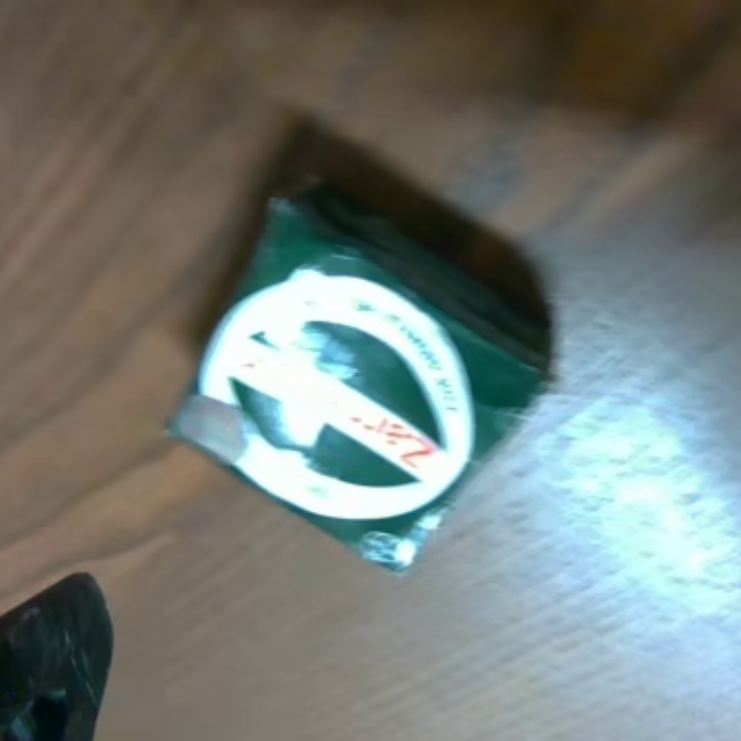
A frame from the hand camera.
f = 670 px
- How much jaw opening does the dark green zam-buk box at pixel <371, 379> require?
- 5.9 centimeters
